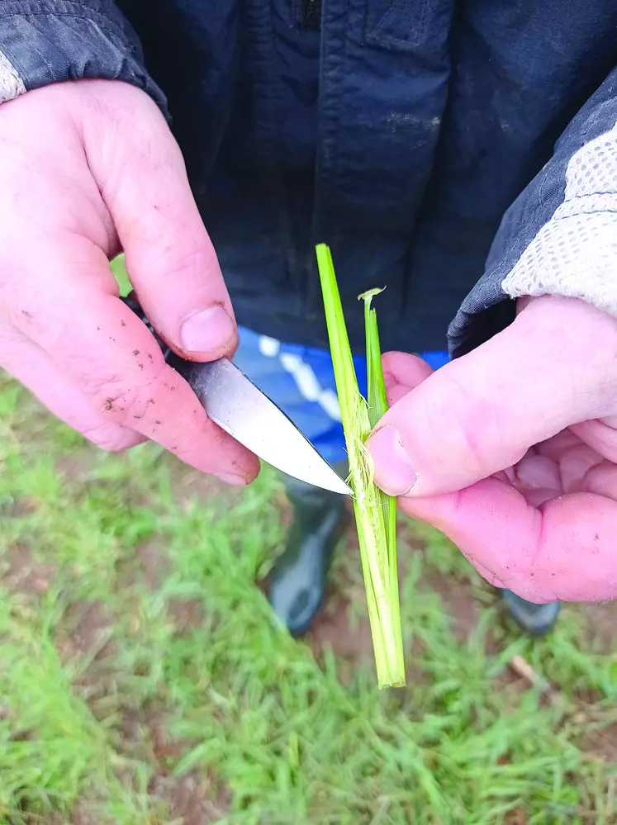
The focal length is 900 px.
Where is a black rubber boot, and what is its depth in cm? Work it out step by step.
Location: (307, 554)
Endpoints: (292, 635), (337, 468)
Apparent size = √((337 − 292)² + (635 − 468)²) = 173 px
Actual size ≈ 27.0 cm
Distance = focal length × actual size ÷ apparent size = 900 × 27.0 ÷ 173 = 140.5 cm
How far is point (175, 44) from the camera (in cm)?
90.3
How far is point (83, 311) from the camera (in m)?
0.756
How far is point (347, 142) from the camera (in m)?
0.939
